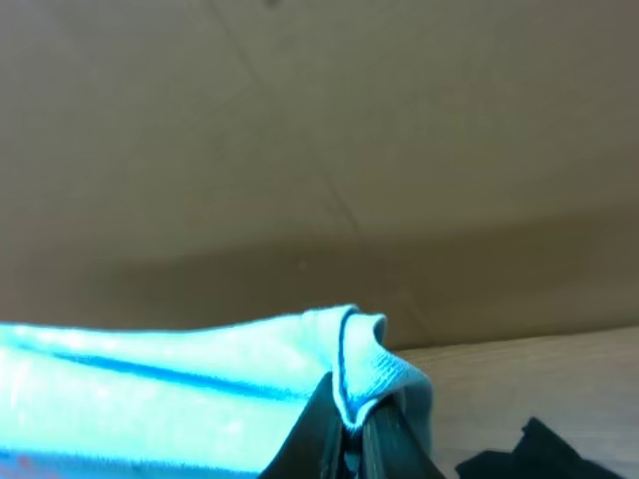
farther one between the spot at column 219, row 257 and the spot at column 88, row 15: spot at column 219, row 257
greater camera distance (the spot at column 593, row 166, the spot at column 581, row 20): spot at column 593, row 166
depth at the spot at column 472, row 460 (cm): 55
